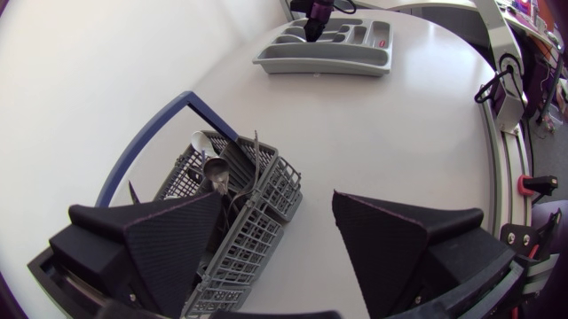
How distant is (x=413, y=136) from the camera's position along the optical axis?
276mm

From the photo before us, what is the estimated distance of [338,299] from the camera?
187 millimetres

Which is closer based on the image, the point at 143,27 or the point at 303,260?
the point at 303,260

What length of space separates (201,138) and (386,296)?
0.290 meters

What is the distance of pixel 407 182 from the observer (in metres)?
0.242

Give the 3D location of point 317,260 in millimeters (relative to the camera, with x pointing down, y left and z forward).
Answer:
(154, -55, 230)

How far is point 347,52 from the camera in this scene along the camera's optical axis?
0.440 meters

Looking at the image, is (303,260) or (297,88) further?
(297,88)

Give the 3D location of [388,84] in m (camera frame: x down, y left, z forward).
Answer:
(-0.126, -0.236, 0.362)

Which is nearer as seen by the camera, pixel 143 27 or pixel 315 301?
pixel 315 301

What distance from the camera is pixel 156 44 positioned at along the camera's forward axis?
561 mm

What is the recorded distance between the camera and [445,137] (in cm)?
24.6

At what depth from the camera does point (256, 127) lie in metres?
0.431

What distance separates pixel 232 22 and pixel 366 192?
90.9 centimetres

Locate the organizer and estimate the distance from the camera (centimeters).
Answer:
(293,60), 45.3 centimeters

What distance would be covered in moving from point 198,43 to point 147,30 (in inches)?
9.01

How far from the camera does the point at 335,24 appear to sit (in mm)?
558

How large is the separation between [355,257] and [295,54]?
0.542 metres
